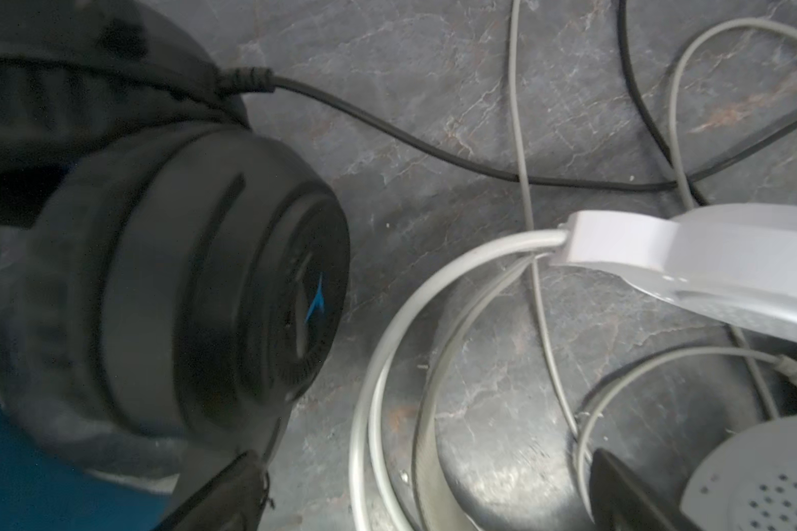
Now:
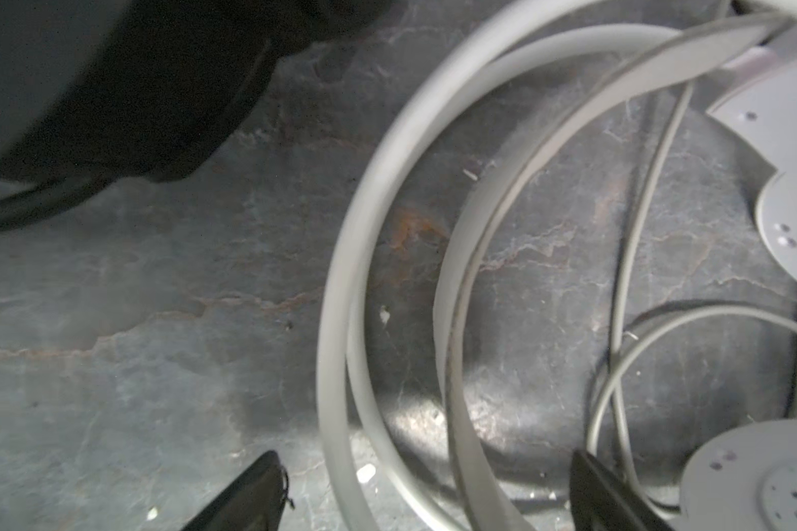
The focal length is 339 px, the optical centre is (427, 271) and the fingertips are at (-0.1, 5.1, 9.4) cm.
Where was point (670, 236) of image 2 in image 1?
[580, 333]
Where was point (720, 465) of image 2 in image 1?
[707, 488]
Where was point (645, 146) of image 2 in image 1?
[530, 288]
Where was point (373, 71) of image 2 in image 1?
[345, 341]
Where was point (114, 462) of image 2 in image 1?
out of view
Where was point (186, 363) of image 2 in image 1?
out of view
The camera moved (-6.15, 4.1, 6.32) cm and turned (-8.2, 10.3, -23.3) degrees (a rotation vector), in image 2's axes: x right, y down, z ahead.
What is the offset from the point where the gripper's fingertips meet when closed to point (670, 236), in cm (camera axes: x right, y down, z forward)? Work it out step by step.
In image 1: (580, 333)
Lens distortion: small
Without the rotation = (580, 333) rotated by (8.2, -10.3, 23.3) degrees = (486, 322)
Shift in x = 486 − 670 = -184 px
Pixels from centre = 486 − 427 = 59 px
Depth = (focal length × move right − pixels from centre × move ahead) / shift = (339 × (-6.15) − 59 × 6.32) / (-184) = (-2084.85 − 372.88) / (-184) = -2457.73 / (-184) = 13.4 cm
Right of the camera = (x − centre x) × depth / focal length = (670 − 427) × 13.4 / 339 = 9.6 cm
Down from the camera = (y − centre y) × depth / focal length = (236 − 271) × 13.4 / 339 = -1.4 cm
From the fingertips = (right, down, depth) − fingertips = (9.6, -1.4, 13.4) − (-0.1, 5.1, 9.4) = (9.7, -6.5, 4.0) cm
Would closing now pinch that exact spot? no
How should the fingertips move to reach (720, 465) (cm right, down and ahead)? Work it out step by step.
In image 1: (707, 488)
Lens distortion: small
Without the rotation = (707, 488) rotated by (8.2, -10.3, 23.3) degrees = (523, 474)
Shift in x = 523 − 720 = -197 px
Pixels from centre = 523 − 427 = 96 px
Depth = (focal length × move right − pixels from centre × move ahead) / shift = (339 × (-6.15) − 96 × 6.32) / (-197) = (-2084.85 − 606.72) / (-197) = -2691.57 / (-197) = 13.7 cm
Right of the camera ≈ 11.9 cm
Down from the camera ≈ 7.3 cm
From the fingertips = (right, down, depth) − fingertips = (11.9, 7.3, 13.7) − (-0.1, 5.1, 9.4) = (12.0, 2.2, 4.3) cm
Would closing now pinch that exact spot? no
